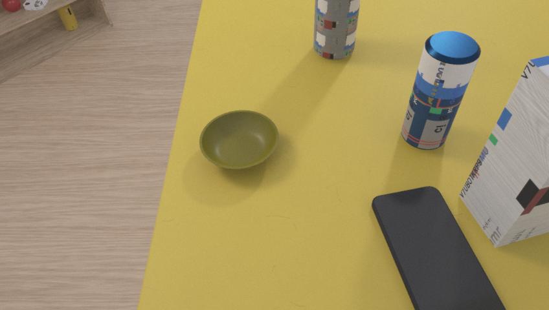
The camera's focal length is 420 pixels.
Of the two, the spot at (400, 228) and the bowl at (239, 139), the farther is the bowl at (239, 139).
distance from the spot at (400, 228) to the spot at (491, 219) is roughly 0.087 m
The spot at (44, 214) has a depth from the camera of 1.456 m.
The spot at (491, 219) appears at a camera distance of 0.413 m.
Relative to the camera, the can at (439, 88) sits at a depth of 0.427 m.
